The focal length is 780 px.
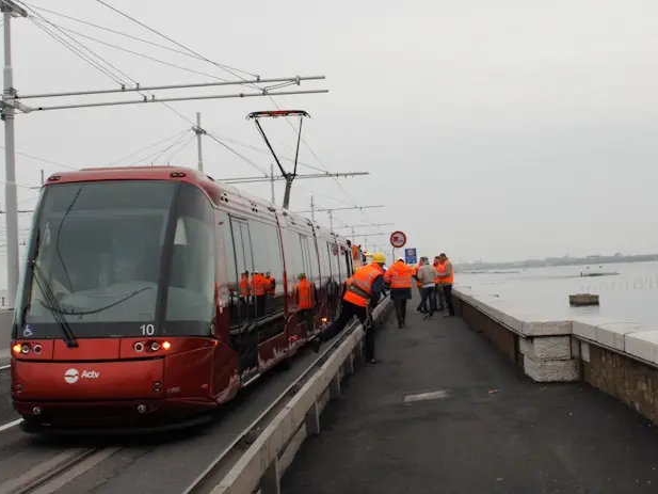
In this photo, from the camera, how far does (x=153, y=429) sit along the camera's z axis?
26.4 feet

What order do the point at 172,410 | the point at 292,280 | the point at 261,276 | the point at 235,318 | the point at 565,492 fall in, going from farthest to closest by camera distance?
the point at 292,280, the point at 261,276, the point at 235,318, the point at 172,410, the point at 565,492

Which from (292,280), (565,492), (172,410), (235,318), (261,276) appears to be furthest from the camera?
(292,280)

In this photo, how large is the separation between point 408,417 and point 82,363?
3.71 m

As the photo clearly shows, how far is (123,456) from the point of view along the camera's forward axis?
768cm

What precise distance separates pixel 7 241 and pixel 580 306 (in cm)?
2344

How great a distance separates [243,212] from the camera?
1094cm

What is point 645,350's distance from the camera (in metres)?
7.20

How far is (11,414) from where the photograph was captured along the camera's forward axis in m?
10.6

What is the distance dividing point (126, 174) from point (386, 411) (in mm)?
4210

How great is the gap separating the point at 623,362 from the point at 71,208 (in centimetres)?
628

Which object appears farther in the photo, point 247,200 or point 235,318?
point 247,200

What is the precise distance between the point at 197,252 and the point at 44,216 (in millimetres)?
1731

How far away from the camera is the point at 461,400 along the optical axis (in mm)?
9964

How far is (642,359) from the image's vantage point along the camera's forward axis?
24.0ft

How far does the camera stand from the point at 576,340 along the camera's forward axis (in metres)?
10.3

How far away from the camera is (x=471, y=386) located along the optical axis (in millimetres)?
10966

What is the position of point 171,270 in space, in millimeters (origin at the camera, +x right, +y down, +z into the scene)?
(-1669, 249, 8319)

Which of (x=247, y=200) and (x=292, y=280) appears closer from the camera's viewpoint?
(x=247, y=200)

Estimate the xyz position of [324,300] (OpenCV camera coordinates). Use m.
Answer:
(-0.10, 1.34, 19.57)

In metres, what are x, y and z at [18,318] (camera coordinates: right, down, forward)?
(-3.23, 0.74, 8.25)

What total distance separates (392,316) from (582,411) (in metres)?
19.0

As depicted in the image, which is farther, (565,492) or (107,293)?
(107,293)
